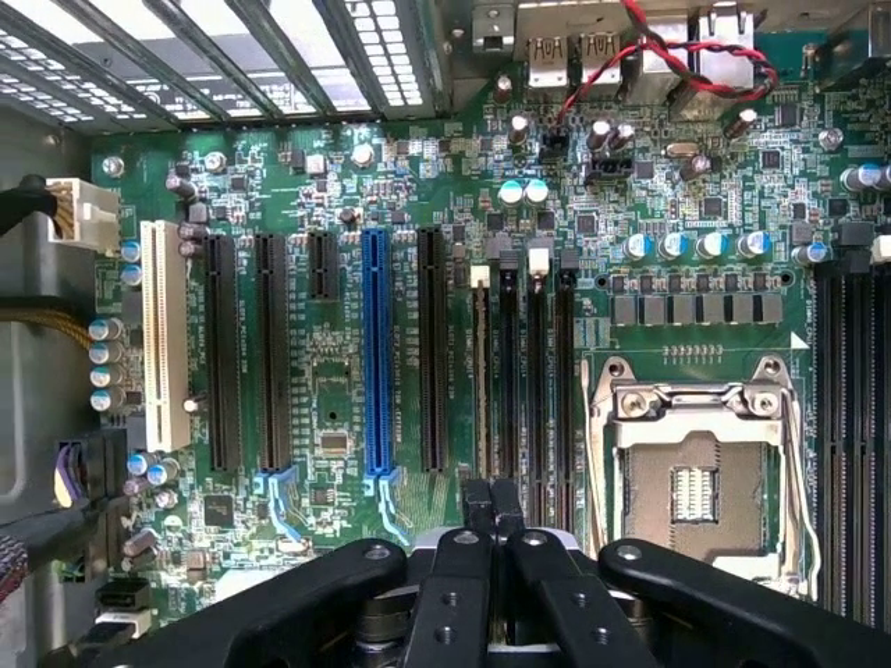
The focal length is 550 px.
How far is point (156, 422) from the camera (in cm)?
20.1
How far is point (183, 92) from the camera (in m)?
0.183
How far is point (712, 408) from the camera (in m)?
0.195
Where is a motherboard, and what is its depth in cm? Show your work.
Pixel: (359, 319)
Edges: (94, 342), (817, 316)
Apparent span = sqrt((817 - 94)**2 + (342 - 316)**2) = 723 px
Real span ~ 27.1 cm
Distance from the camera = focal length * real span / apparent span = 550 * 27.1 / 723 = 20.6 cm
